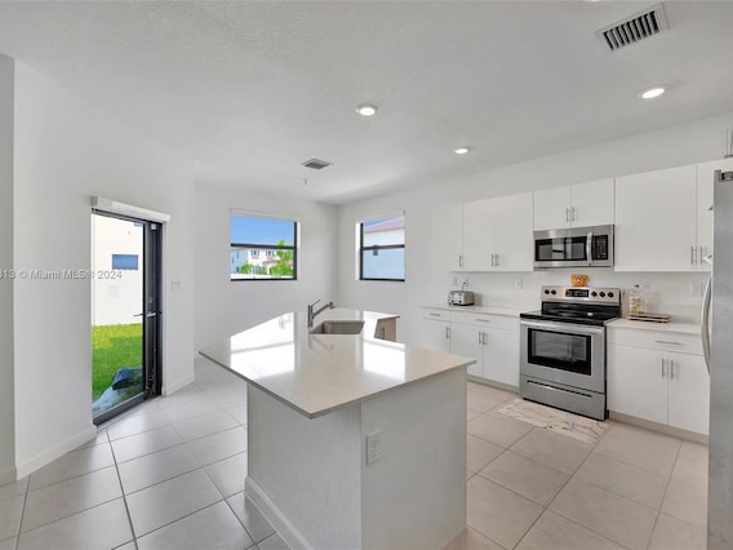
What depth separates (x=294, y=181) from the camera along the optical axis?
5.02 metres

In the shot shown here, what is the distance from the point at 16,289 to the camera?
227 cm

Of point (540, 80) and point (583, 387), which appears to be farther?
point (583, 387)

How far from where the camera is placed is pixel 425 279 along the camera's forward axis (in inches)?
210

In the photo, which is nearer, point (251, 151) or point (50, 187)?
point (50, 187)

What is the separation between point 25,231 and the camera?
233 cm

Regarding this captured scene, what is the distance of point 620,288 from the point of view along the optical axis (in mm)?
3485

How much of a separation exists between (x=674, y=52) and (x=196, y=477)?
4.04 m

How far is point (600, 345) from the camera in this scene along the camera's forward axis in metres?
3.12

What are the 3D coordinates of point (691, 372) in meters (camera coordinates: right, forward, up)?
(2.55, 2.72, -0.77)

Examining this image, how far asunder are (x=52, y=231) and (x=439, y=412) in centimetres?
292

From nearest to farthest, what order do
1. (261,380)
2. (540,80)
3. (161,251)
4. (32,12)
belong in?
1. (261,380)
2. (32,12)
3. (540,80)
4. (161,251)

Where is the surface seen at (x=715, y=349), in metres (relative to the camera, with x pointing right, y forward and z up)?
(1.42, 1.40, -0.30)

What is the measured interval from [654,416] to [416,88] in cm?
328

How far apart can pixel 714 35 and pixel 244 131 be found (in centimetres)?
337

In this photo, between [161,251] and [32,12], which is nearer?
[32,12]

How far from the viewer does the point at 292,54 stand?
2.13 meters

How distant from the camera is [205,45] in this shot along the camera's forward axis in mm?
2050

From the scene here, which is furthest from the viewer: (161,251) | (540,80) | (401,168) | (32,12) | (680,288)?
(401,168)

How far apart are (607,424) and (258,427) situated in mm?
2981

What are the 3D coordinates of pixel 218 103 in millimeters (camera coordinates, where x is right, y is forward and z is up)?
(-1161, 2743, 1344)

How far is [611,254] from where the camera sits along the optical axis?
3289mm

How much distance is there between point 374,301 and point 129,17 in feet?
16.1
